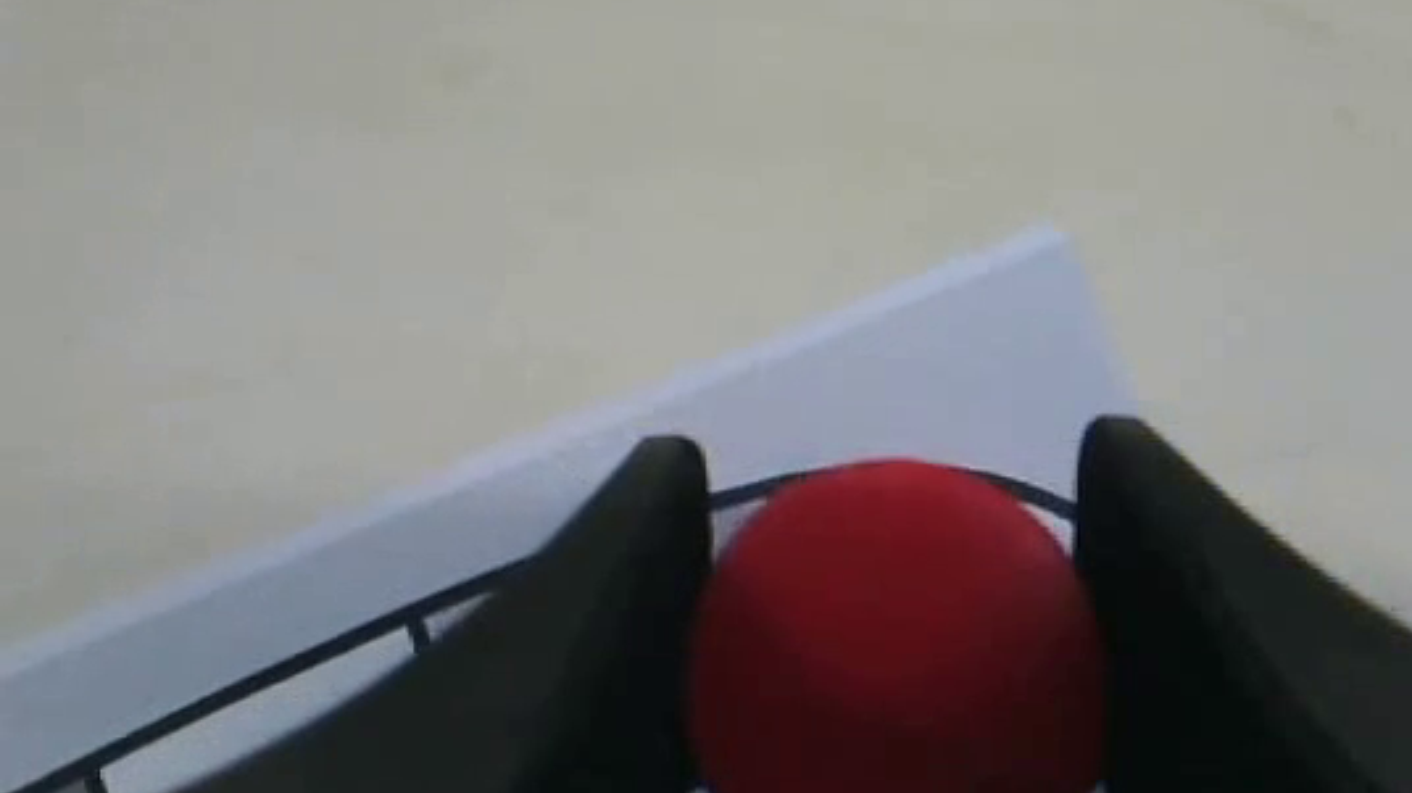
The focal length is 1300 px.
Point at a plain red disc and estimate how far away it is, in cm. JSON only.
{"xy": [899, 702], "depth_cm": 9.9}
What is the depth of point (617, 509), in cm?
9.9
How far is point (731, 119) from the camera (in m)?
0.197
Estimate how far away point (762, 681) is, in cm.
10.0
